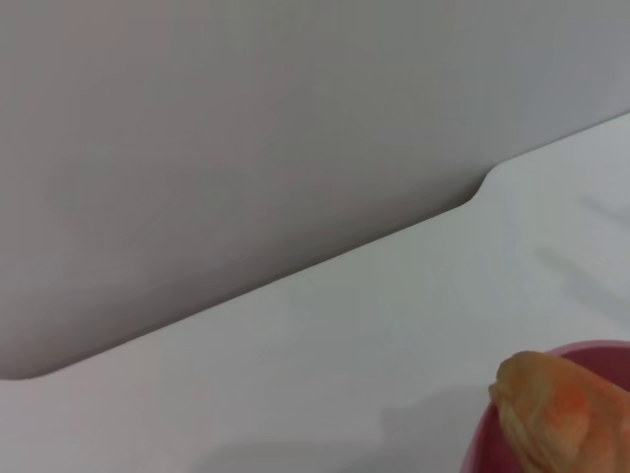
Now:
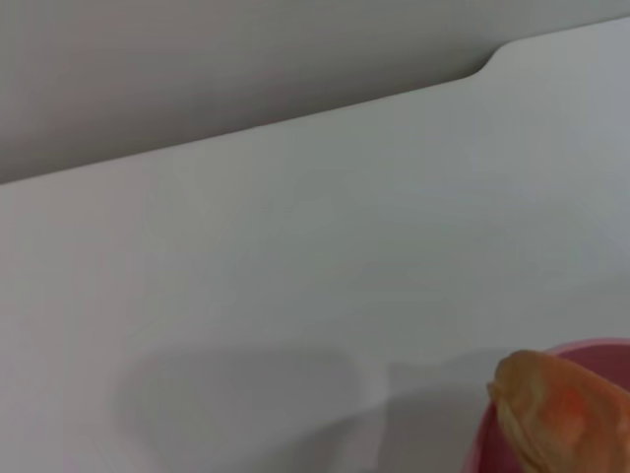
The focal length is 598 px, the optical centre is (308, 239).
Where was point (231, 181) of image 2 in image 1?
[260, 339]
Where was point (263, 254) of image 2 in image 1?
[295, 409]
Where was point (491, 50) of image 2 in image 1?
[482, 175]
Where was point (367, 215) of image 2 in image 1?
[387, 355]
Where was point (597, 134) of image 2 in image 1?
[591, 245]
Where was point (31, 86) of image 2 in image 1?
[78, 283]
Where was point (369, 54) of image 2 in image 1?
[370, 200]
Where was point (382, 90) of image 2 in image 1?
[387, 224]
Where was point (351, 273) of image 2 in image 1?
[379, 417]
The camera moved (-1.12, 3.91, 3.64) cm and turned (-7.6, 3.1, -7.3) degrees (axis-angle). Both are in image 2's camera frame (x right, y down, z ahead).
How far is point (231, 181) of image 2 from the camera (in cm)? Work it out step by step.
Same point in image 1: (260, 339)
Lens distortion: small
With the camera's turn undone = (260, 339) rotated by (7.6, -3.1, 7.3) degrees = (221, 250)
Parallax in y = 250 - 181 = 69 px
Pixels from centre = 250 - 239 = 11 px
Depth = (focal length * move down - pixels from centre * move ahead) / parallax = (598 * 3.91 - 11 * 3.64) / 69 = (2338.18 - 40.04) / 69 = 2298.14 / 69 = 33.3 cm
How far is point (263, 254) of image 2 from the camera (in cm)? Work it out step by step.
Same point in image 1: (295, 409)
Lens distortion: small
With the camera's turn undone = (295, 409) rotated by (7.6, -3.1, 7.3) degrees = (247, 322)
Parallax in y = 322 - 254 = 68 px
Pixels from centre = 322 - 239 = 83 px
Depth = (focal length * move down - pixels from centre * move ahead) / parallax = (598 * 3.91 - 83 * 3.64) / 68 = (2338.18 - 302.12) / 68 = 2036.06 / 68 = 29.9 cm
